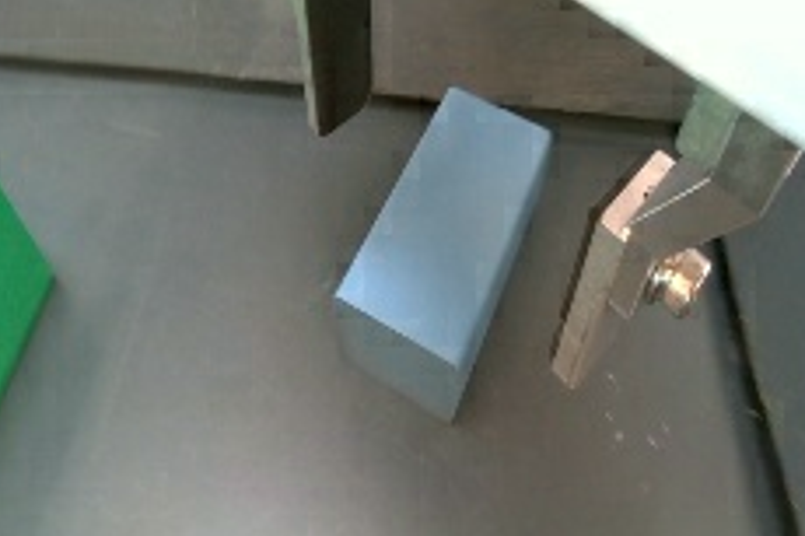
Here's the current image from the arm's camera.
Prompt: Measure the width of the block @ [414, 306] from the image.
Response: 5.1 centimeters

